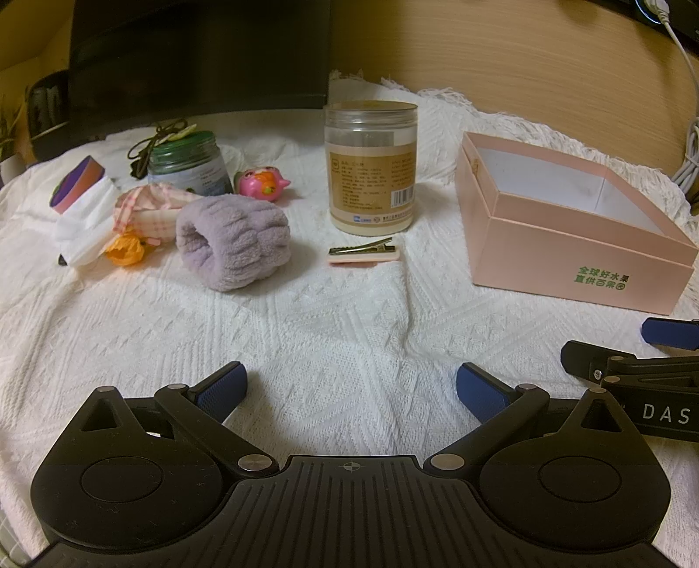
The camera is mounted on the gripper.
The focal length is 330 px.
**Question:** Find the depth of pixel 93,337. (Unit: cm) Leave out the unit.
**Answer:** 16.6

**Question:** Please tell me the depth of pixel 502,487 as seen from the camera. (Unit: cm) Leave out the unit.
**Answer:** 4.9

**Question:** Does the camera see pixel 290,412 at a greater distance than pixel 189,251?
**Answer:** No

